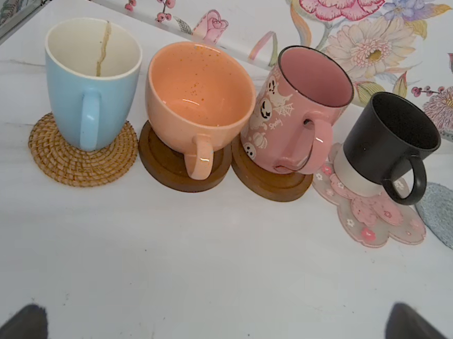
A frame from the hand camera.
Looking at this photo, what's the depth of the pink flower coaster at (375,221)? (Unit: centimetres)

43.4 cm

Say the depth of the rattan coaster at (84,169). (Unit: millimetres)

348 mm

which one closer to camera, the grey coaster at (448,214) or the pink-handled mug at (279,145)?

the pink-handled mug

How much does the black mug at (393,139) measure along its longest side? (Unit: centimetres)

12.1 cm

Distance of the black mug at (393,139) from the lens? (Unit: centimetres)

38.2 cm

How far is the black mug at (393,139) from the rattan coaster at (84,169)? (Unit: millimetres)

327 mm

